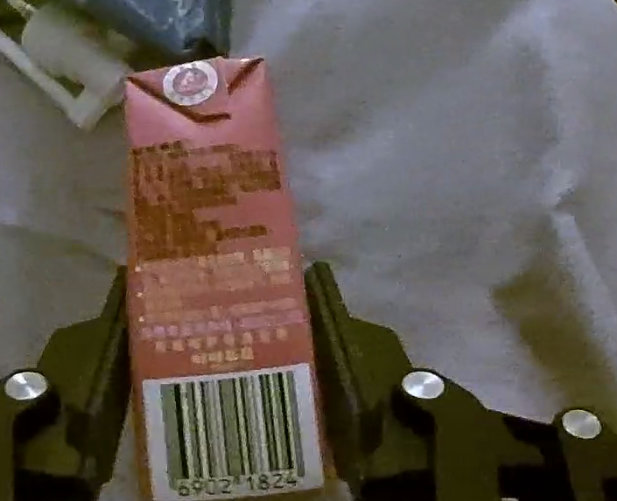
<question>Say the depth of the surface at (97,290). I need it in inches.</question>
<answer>5.6 inches</answer>
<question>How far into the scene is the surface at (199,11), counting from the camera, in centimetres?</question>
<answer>15.7 centimetres</answer>
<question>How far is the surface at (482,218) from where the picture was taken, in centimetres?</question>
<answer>14.1 centimetres</answer>
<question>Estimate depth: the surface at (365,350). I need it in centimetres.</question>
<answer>9.4 centimetres</answer>
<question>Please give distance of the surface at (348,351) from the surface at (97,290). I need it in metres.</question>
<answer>0.081 metres</answer>
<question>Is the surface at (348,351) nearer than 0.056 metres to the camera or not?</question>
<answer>nope</answer>
